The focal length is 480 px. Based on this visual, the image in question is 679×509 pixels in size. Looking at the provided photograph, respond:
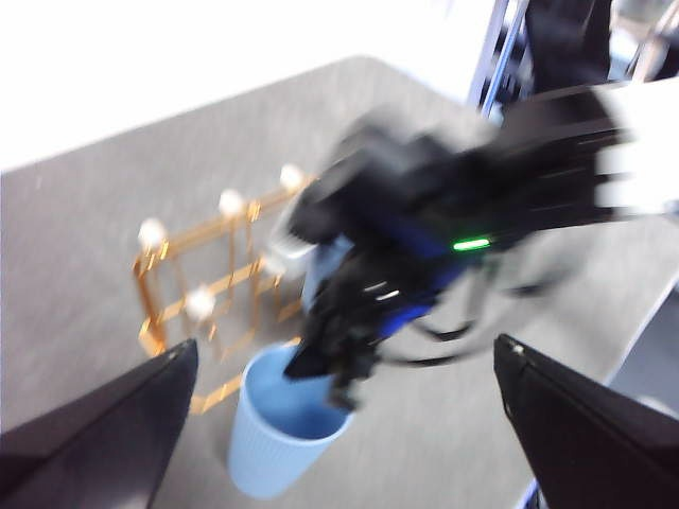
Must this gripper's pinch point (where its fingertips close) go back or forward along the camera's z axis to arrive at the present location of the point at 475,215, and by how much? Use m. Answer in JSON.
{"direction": "forward", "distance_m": 0.137}

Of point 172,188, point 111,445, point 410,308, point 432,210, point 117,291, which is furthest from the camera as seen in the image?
point 172,188

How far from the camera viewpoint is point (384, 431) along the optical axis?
0.51 metres

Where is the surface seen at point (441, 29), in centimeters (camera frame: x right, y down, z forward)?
(25.3, -60.5, 129.4)

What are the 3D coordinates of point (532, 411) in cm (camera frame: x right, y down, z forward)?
(4.2, 3.6, 11.1)

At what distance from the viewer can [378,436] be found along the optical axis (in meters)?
0.50

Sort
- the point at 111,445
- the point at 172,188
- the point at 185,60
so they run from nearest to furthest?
the point at 111,445 < the point at 172,188 < the point at 185,60

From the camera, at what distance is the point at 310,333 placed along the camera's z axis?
33.0cm

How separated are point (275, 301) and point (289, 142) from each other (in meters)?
0.35

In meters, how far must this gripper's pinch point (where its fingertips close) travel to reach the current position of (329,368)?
0.21

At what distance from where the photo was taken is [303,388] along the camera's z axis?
16.03 inches

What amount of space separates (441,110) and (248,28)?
15.68 inches

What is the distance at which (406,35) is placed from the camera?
120.0 cm

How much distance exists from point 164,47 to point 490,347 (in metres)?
0.67

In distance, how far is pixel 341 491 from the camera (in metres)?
0.46

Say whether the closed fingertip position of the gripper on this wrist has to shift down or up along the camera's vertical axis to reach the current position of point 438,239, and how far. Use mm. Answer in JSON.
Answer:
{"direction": "up", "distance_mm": 36}

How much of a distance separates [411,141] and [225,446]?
0.36 m

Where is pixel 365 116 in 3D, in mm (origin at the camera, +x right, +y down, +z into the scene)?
(35, -268, 928)

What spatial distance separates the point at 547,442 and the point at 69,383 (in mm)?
530

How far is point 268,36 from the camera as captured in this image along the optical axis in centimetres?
90.7

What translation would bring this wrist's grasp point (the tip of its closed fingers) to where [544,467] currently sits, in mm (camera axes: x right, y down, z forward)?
(44, 20, -26)

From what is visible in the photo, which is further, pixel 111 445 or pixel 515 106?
pixel 515 106

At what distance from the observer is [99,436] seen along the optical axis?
0.09 m

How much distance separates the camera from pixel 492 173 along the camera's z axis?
26.2 cm

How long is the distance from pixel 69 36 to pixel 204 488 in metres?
0.61

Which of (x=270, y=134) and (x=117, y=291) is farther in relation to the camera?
(x=270, y=134)
